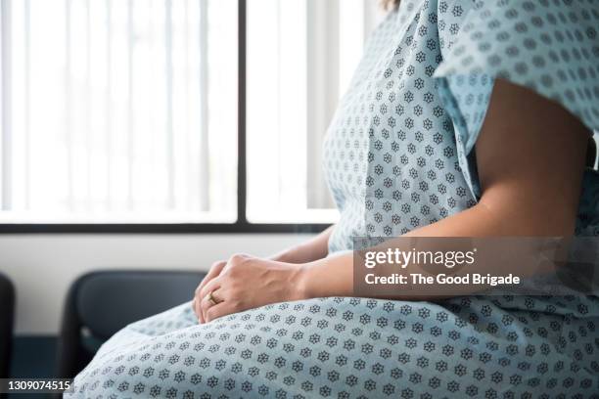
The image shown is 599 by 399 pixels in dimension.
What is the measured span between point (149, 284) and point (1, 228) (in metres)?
0.69

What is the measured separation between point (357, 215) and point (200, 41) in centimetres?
176

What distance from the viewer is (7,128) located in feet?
7.73

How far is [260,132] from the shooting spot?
2424mm

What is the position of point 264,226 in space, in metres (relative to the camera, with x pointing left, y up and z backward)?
(0.14, -0.11, -2.37)

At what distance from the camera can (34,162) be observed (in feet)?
7.78

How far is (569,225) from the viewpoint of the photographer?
2.16 feet

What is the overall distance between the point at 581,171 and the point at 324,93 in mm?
1836

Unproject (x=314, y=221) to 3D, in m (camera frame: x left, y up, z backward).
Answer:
(-0.06, -0.09, -2.42)

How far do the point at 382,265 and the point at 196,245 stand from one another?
5.66ft

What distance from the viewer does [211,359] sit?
0.65 meters

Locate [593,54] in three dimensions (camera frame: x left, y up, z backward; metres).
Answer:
(-0.32, 0.16, -0.64)

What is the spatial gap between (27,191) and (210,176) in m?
0.74

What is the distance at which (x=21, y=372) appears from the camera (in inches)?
90.7

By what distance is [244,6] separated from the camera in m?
2.38

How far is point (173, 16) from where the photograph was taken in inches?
93.4

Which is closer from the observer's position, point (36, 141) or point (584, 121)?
point (584, 121)

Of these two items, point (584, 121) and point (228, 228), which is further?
point (228, 228)

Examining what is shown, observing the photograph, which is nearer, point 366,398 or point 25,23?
point 366,398

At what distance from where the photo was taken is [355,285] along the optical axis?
0.70 metres

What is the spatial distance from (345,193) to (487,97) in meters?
0.32
